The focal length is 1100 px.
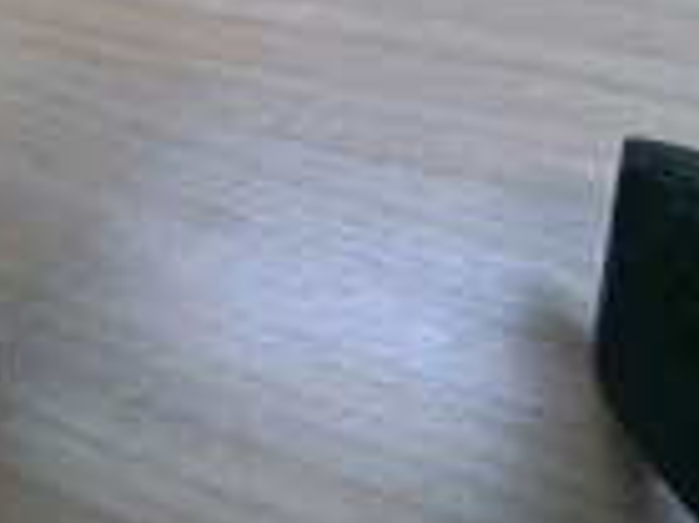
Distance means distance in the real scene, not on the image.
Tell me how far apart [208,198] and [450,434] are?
0.111 feet

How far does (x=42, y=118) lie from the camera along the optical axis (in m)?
0.115

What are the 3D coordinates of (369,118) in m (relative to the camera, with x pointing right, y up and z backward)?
(0.002, 0.016, -0.120)

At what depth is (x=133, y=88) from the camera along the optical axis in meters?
0.118

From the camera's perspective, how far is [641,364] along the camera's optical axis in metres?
0.091

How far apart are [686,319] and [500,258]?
3.3cm

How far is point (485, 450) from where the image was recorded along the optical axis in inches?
4.20

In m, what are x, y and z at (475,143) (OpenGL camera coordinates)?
(0.013, 0.013, -0.121)

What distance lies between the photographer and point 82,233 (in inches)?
4.34

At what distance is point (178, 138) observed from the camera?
0.116 meters

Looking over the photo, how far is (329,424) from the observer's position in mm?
106

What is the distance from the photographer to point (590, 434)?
10.9cm

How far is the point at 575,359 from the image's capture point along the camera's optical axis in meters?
0.112

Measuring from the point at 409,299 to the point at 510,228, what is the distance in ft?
0.045

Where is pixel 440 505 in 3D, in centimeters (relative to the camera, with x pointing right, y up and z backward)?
(0.8, -2.2, -10.4)
